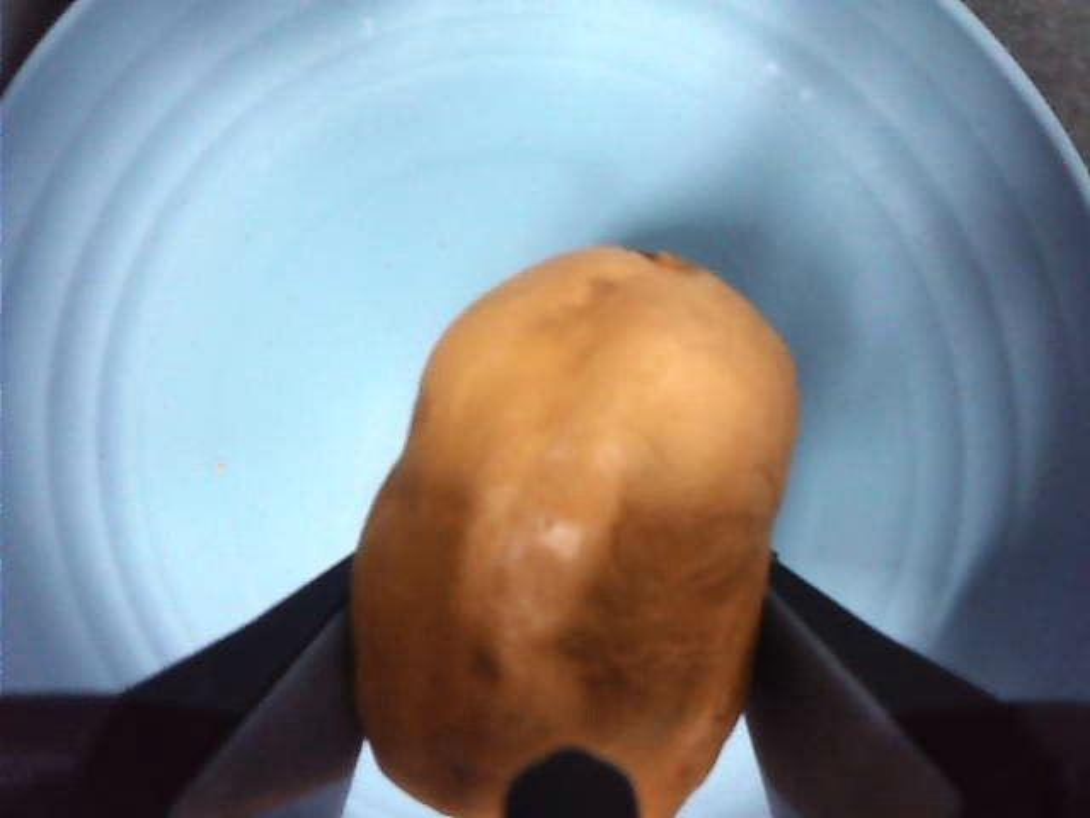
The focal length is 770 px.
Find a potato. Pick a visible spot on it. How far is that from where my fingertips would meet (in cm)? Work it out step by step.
Where the fingertips would meet: pixel (557, 555), depth ~ 13.4 cm
Potato: pixel (562, 563), depth ~ 8.1 cm
Forward = object depth - fingertip depth = 8.1 - 13.4 = -5.3 cm
Right of the fingertips ~ 0.1 cm
Down from the fingertips ~ -0.9 cm
Distance = sqrt(forward**2 + right**2 + down**2) = sqrt((-5.3)**2 + 0.1**2 + (-0.9)**2) = 5.4 cm
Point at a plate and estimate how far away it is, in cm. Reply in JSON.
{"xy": [263, 191], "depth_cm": 14.1}
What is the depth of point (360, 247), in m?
0.14
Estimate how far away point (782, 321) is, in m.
0.13
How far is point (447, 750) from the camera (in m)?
0.06
